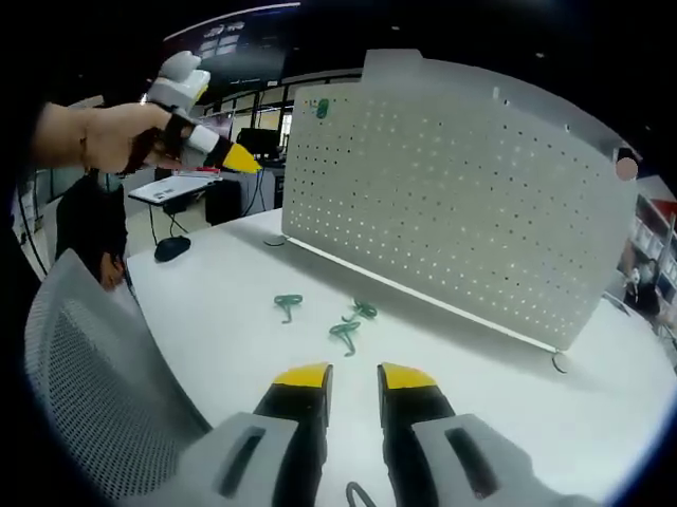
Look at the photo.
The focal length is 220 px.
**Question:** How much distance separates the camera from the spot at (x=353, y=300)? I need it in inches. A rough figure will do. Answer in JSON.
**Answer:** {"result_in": 15}

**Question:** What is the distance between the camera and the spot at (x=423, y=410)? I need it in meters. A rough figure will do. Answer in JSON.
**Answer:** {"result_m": 0.06}

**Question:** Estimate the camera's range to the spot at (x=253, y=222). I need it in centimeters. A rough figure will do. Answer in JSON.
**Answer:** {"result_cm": 62}

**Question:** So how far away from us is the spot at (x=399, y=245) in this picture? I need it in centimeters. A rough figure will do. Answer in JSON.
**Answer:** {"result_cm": 40}

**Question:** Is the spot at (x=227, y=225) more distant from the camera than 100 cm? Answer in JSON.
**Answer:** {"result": false}

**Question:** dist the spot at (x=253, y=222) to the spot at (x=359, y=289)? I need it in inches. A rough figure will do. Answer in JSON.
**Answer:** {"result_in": 16}

